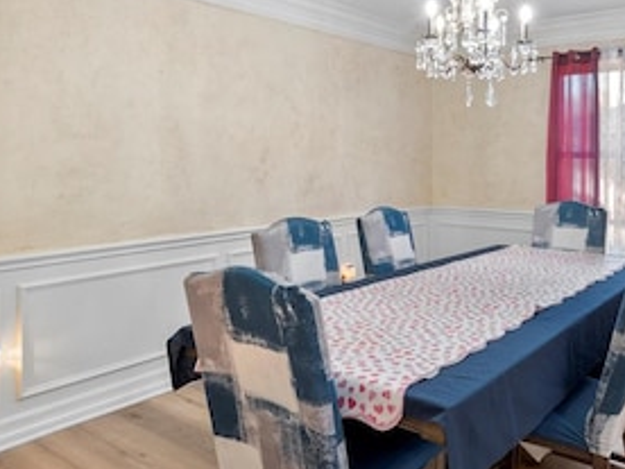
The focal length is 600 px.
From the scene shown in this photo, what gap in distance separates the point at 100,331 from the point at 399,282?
67.9 inches

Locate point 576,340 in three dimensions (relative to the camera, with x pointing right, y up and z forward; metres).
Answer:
(0.96, -0.38, 2.11)

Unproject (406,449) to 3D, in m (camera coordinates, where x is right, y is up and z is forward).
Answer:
(0.29, -0.63, 1.82)

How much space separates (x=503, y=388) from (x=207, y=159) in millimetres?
2644

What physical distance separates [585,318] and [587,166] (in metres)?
2.82

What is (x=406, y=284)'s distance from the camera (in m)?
2.70

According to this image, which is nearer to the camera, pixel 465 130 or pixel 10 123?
pixel 10 123

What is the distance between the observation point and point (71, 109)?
323 cm

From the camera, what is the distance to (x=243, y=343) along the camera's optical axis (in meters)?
1.62

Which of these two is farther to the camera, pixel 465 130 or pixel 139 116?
pixel 465 130

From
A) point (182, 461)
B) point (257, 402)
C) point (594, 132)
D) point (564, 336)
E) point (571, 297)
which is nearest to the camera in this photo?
point (257, 402)

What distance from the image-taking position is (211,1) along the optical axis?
12.2 ft

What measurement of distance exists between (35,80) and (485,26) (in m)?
2.22

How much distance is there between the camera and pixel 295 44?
4285mm

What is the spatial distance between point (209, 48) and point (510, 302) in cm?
250

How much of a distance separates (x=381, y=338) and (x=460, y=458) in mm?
516

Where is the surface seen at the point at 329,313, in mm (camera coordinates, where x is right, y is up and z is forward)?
(79, -288, 2289)

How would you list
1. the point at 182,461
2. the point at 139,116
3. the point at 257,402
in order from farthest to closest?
the point at 139,116 > the point at 182,461 > the point at 257,402

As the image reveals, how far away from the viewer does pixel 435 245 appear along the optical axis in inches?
225

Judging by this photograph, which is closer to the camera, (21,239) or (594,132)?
(21,239)

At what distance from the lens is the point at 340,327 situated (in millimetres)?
2124

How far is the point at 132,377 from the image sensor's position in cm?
363

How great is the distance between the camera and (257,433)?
170 cm
